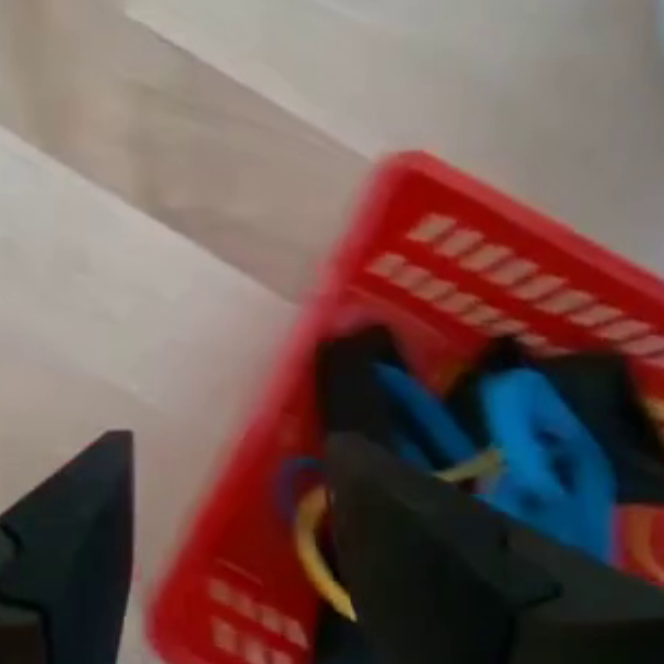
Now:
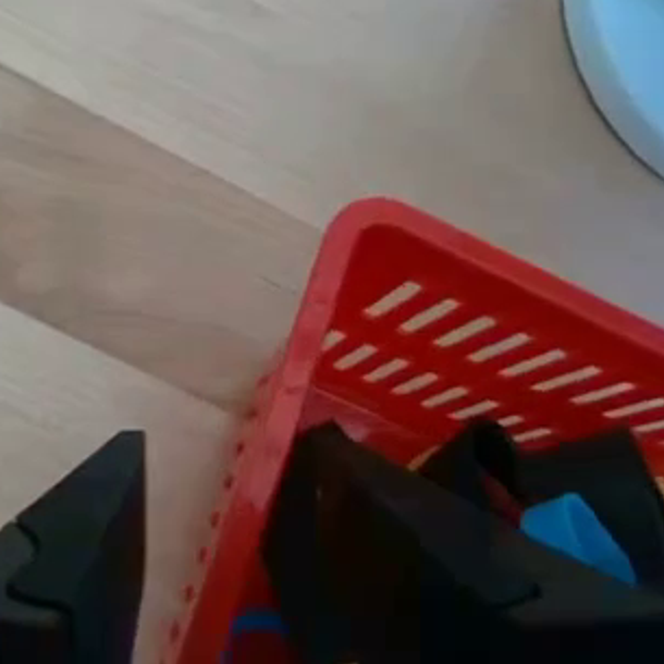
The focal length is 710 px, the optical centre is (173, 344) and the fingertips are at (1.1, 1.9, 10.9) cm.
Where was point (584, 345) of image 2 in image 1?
[583, 279]
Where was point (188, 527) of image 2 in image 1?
[256, 388]
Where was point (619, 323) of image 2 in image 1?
[616, 268]
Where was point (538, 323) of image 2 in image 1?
[545, 257]
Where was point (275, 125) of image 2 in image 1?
[372, 92]
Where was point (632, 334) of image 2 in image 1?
[627, 278]
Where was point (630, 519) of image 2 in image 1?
[607, 419]
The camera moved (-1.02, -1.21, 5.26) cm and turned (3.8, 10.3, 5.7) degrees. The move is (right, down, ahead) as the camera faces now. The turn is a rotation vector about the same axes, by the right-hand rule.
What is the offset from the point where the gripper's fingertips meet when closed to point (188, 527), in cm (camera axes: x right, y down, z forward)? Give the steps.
Match in image 1: (256, 388)
Lens distortion: small
Without the rotation = (256, 388) rotated by (-3.8, -10.3, -5.7) degrees = (135, 433)
Disparity in y = 433 - 527 = -94 px
Pixels from centre = 433 - 344 = 89 px
Depth = (focal length · move down - pixels from centre · move ahead) / disparity = (710 · (-1.21) - 89 · 5.26) / (-94) = (-859.1 - 468.14) / (-94) = -1327.24 / (-94) = 14.1 cm
Right of the camera = (x - centre x) · depth / focal length = (188 - 173) · 14.1 / 710 = 0.3 cm
Down from the camera = (y - centre y) · depth / focal length = (527 - 344) · 14.1 / 710 = 3.6 cm
Offset = (right, down, depth) - fingertips = (0.3, 3.6, 14.1) - (1.1, 1.9, 10.9) = (-0.8, 1.7, 3.2) cm
Is that point where the fingertips would close? no
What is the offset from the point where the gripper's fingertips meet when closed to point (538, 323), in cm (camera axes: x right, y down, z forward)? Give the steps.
Match in image 1: (545, 257)
Lens distortion: small
Without the rotation = (545, 257) rotated by (-3.8, -10.3, -5.7) degrees = (386, 281)
Disparity in x = 386 - 538 = -152 px
Pixels from centre = 386 - 173 = 213 px
Depth = (focal length · move right - pixels from centre · move ahead) / disparity = (710 · (-1.02) - 213 · 5.26) / (-152) = (-724.2 - 1120.38) / (-152) = -1844.58 / (-152) = 12.1 cm
Right of the camera = (x - centre x) · depth / focal length = (538 - 173) · 12.1 / 710 = 6.2 cm
Down from the camera = (y - centre y) · depth / focal length = (323 - 344) · 12.1 / 710 = -0.4 cm
Offset = (right, down, depth) - fingertips = (6.2, -0.4, 12.1) - (1.1, 1.9, 10.9) = (5.1, -2.3, 1.2) cm
Is that point where the fingertips would close? no
